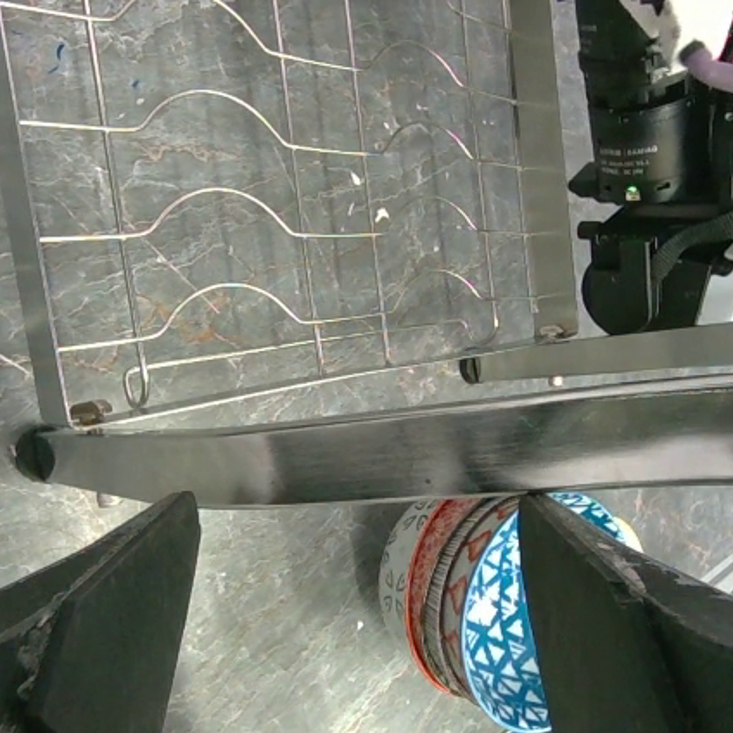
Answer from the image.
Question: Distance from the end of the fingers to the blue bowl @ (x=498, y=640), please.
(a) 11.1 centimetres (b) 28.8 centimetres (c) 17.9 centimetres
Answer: (c) 17.9 centimetres

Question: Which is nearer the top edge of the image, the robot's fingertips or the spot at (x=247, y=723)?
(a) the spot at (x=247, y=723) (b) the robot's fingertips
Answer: (b) the robot's fingertips

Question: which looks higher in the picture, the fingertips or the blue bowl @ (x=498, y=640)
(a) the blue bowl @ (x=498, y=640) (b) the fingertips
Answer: (b) the fingertips

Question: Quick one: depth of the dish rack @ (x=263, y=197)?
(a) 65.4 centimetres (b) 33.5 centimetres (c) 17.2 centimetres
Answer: (b) 33.5 centimetres

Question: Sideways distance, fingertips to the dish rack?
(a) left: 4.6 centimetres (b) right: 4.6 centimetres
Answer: (a) left: 4.6 centimetres

